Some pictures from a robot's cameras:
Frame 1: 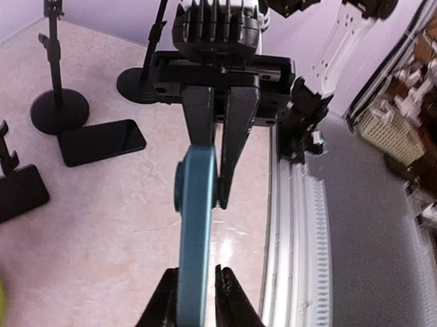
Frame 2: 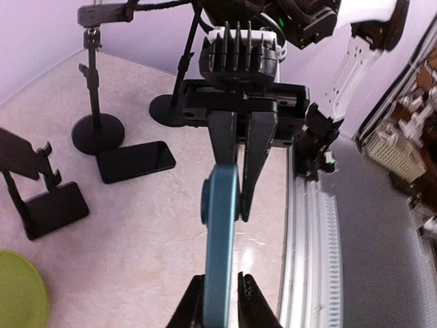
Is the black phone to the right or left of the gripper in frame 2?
left
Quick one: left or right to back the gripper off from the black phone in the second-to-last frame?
right
